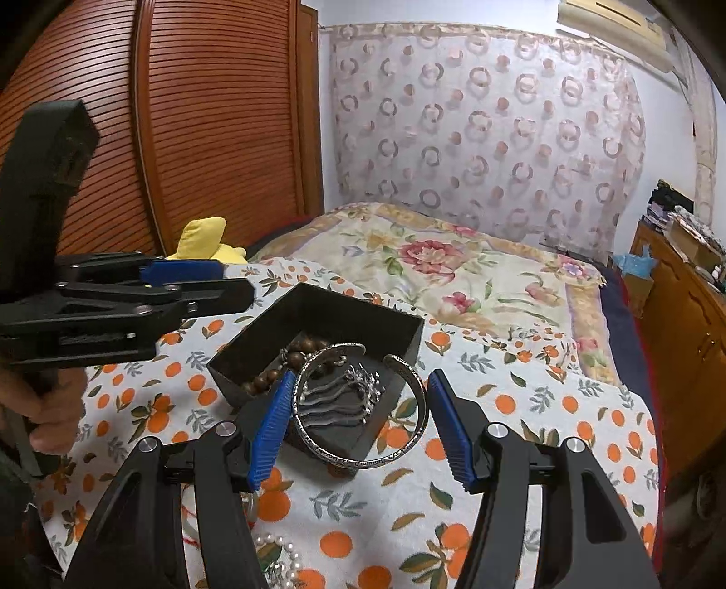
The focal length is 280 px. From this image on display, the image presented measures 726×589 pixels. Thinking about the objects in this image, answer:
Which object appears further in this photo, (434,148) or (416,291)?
(434,148)

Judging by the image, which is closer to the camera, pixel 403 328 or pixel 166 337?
pixel 403 328

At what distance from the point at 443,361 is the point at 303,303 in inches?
5.93

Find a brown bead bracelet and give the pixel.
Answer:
(300, 351)

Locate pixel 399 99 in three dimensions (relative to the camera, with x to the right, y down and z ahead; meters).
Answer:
(0.265, -1.446, 1.555)

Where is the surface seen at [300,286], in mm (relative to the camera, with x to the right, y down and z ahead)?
(-60, -19, 271)

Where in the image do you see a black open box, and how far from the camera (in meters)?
(318,308), 0.272 meters

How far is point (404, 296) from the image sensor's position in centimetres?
80.7

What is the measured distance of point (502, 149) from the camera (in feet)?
4.778

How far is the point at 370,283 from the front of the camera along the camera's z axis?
869mm

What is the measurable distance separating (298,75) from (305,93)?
0.116 metres

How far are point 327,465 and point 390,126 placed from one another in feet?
6.847

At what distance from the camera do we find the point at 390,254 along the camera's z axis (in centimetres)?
103.5

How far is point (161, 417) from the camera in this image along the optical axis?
0.201 m

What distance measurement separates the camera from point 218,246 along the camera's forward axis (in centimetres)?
61.9

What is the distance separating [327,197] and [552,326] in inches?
79.35

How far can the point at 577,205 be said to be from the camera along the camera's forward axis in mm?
1362

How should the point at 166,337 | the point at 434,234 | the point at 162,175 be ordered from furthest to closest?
1. the point at 434,234
2. the point at 162,175
3. the point at 166,337

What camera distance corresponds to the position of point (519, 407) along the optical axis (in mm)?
212

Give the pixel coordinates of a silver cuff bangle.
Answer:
[363, 403]
